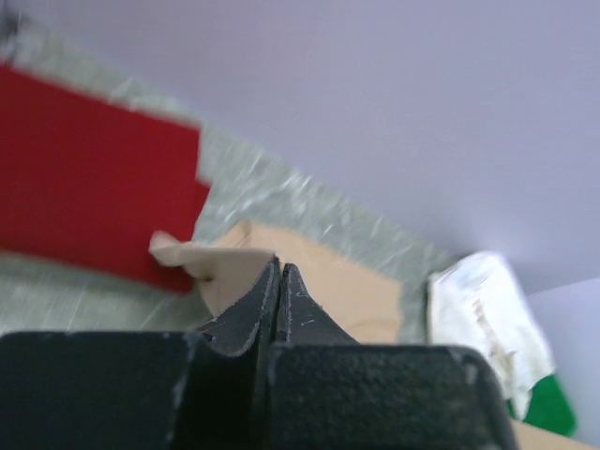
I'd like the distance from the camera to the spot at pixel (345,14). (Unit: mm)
Somewhere near 438 millimetres.
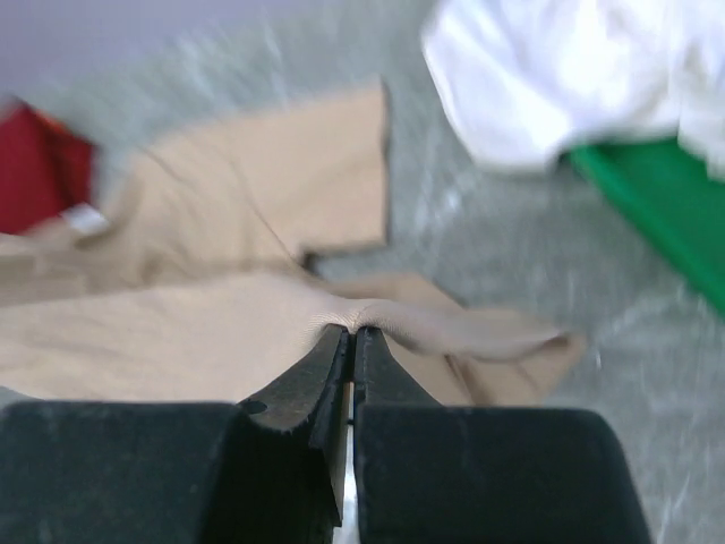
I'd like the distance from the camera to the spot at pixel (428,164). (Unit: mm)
Somewhere near 434 millimetres.
